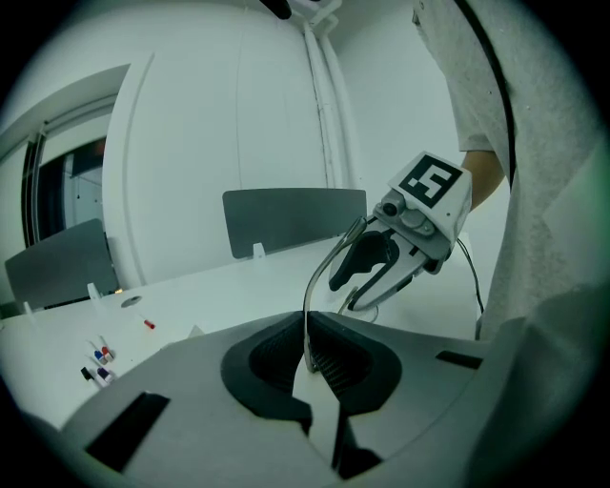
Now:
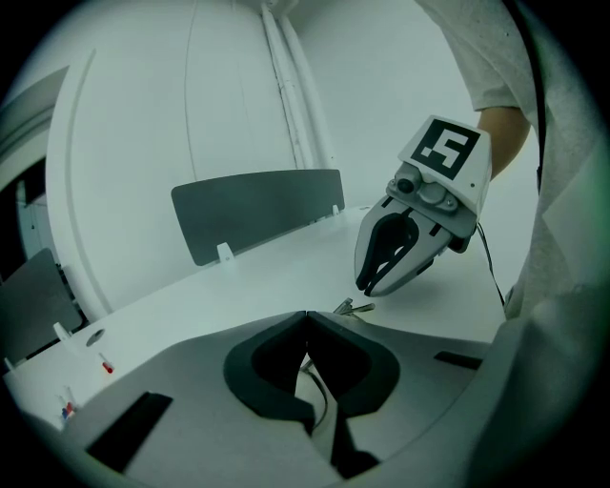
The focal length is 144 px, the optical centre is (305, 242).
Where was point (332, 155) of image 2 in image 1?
[360, 176]
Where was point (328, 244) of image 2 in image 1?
hidden
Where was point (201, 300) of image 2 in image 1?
[238, 285]
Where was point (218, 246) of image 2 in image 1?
[254, 245]
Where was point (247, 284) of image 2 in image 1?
[277, 278]
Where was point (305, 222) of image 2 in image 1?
[329, 235]
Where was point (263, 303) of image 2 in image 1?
[290, 293]
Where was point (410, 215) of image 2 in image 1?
moved
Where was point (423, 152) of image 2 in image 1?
moved
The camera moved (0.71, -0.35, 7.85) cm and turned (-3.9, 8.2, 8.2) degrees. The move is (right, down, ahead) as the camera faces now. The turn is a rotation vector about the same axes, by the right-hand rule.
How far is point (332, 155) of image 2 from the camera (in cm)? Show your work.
In image 1: (360, 176)
Lens distortion: too large to triangulate
Depth by eye ≈ 80.7 cm
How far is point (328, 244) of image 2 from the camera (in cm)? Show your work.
In image 1: hidden, so can't triangulate
Depth by eye ≈ 39.2 cm
